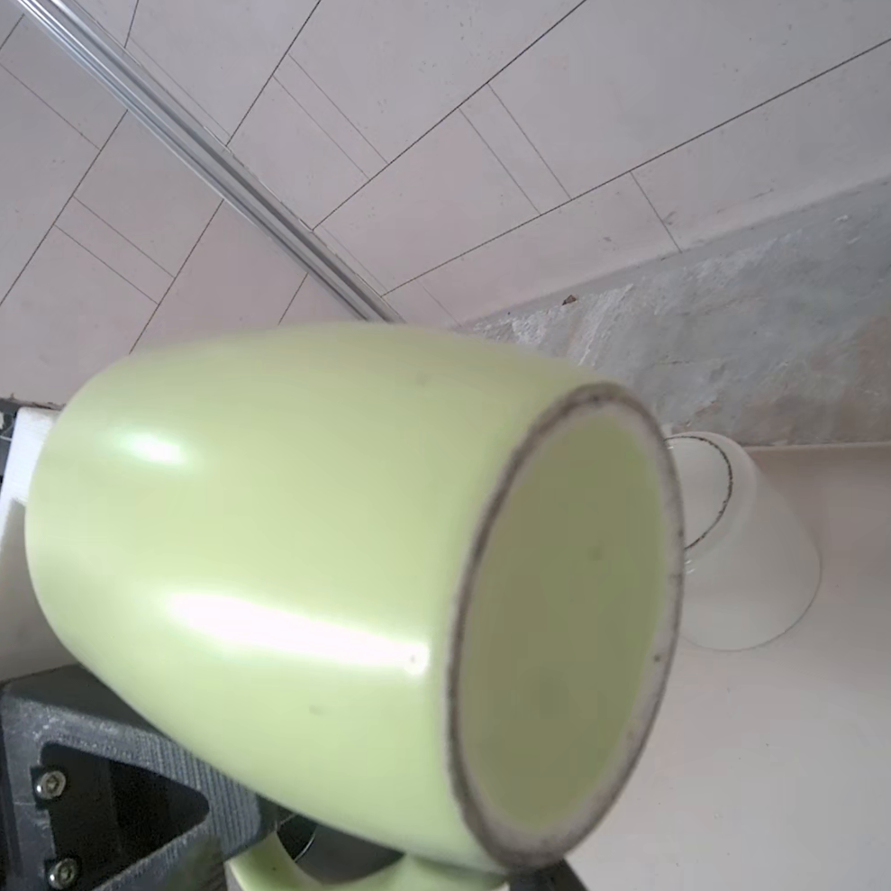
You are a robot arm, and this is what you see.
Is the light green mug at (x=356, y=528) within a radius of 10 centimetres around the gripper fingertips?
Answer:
Yes.
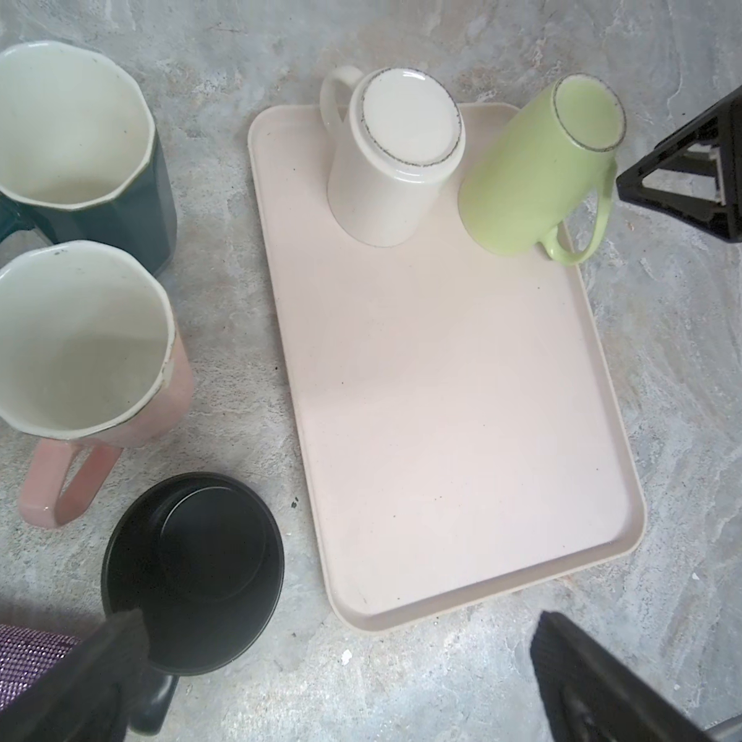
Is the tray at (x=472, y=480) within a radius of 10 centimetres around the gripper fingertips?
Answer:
No.
